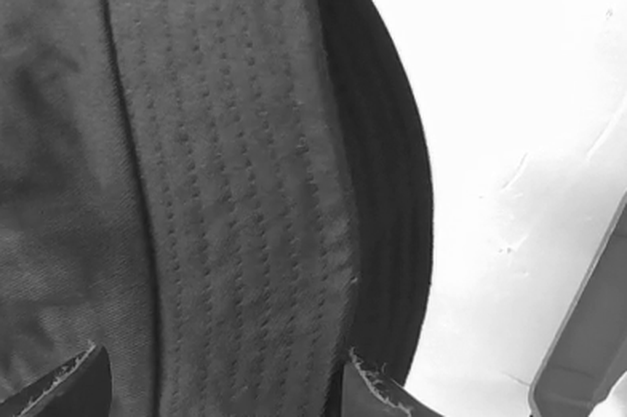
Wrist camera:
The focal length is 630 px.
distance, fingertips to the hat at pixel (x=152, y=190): 4 centimeters.
